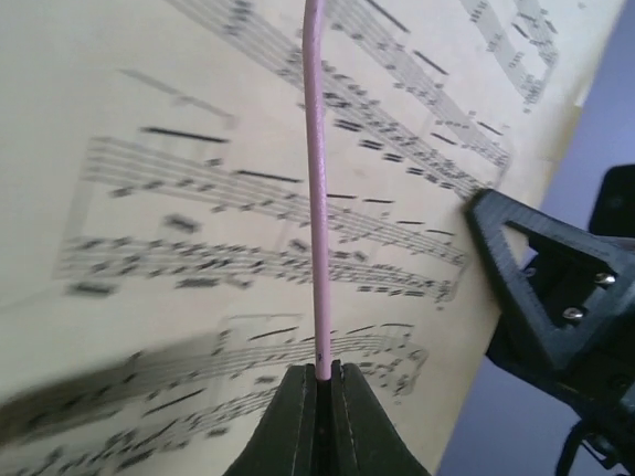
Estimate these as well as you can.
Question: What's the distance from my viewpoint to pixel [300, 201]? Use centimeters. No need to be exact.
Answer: 11 centimeters

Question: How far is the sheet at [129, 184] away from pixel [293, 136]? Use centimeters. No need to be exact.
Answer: 4 centimeters

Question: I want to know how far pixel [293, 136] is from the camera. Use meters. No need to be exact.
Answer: 0.10 meters

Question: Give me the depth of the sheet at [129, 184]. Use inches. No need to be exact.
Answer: 3 inches

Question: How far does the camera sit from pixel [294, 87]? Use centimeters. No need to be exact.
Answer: 9 centimeters

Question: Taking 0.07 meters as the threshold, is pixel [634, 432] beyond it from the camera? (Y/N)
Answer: Y

